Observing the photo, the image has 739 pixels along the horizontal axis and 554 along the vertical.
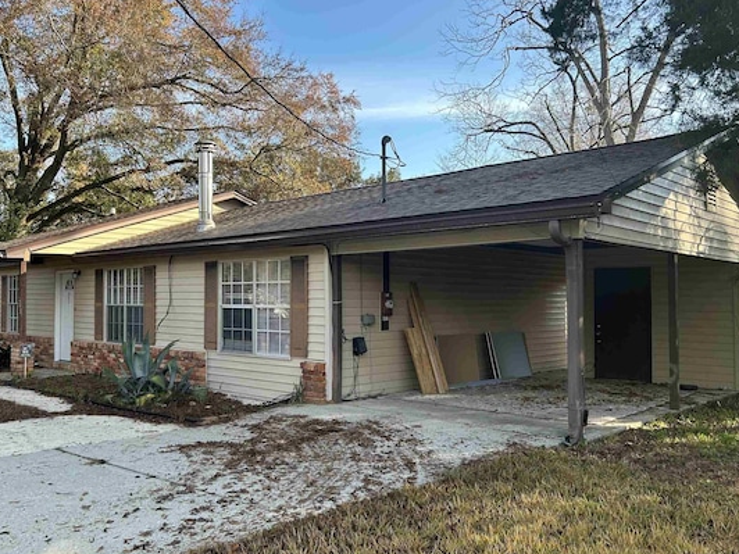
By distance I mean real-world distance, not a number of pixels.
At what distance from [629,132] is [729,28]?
13.0m

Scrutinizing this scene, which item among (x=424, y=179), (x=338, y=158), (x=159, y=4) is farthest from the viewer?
(x=338, y=158)

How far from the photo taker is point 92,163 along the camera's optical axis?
20998mm

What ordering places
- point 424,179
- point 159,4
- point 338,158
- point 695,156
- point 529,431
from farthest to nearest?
point 338,158, point 159,4, point 424,179, point 695,156, point 529,431

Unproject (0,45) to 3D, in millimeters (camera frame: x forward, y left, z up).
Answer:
(17763, 10763, 6770)

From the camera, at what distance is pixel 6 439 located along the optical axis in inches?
256

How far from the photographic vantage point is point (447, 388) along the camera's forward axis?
9582mm

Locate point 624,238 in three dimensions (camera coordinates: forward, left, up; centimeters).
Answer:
(665, -267, 41)

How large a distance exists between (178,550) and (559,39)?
12966 millimetres

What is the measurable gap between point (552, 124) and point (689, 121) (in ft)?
53.1

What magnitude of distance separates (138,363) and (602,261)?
7879 millimetres

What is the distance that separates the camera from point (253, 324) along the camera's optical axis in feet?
29.9

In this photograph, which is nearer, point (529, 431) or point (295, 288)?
point (529, 431)

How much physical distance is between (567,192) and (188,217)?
31.7 feet

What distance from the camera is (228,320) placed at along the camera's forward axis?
31.2ft

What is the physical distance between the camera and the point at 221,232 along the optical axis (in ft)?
32.4

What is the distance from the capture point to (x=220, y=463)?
548 cm

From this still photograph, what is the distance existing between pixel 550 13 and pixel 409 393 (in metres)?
8.79

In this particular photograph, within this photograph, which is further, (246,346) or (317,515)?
(246,346)

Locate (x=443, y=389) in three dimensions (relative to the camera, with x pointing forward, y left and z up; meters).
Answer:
(9.27, -1.10, -1.67)

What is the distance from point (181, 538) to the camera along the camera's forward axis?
375 cm

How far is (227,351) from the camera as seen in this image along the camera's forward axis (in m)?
9.46

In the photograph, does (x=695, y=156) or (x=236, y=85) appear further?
(x=236, y=85)
